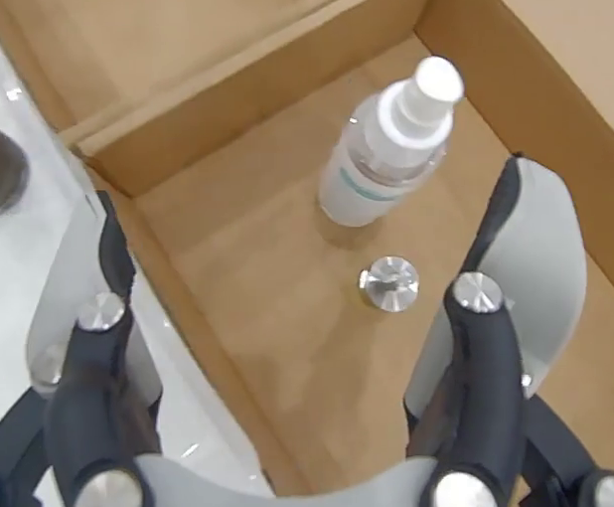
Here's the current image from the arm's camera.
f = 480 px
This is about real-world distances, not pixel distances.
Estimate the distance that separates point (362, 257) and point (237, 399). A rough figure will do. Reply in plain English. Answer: The real-world distance between point (362, 257) and point (237, 399) is approximately 4 inches.
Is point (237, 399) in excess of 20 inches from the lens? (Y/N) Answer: N
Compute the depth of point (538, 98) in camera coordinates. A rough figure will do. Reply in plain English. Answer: The image puts point (538, 98) at a depth of 9 inches.
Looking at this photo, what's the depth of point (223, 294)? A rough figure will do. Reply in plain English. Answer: From the lens, point (223, 294) is about 10 inches away.
